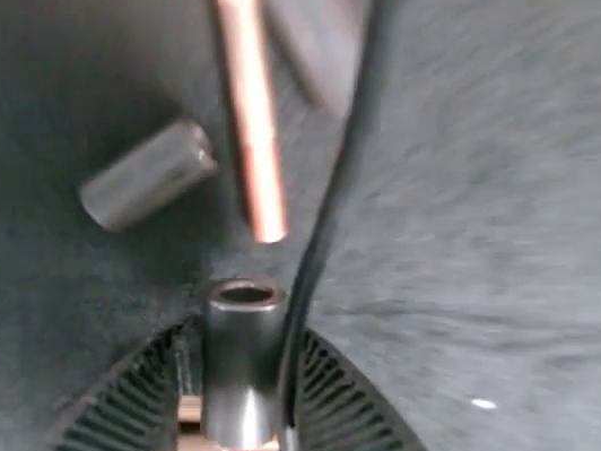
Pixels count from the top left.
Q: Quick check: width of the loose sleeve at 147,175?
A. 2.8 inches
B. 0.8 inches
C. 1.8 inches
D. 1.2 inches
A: B. 0.8 inches
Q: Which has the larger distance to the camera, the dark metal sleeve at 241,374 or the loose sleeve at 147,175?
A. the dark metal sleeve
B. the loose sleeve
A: B. the loose sleeve
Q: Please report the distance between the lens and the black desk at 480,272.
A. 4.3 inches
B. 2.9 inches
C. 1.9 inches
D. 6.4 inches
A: D. 6.4 inches
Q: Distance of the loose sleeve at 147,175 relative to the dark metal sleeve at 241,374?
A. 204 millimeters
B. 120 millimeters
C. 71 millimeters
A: C. 71 millimeters
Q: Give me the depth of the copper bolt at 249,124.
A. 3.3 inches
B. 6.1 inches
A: B. 6.1 inches
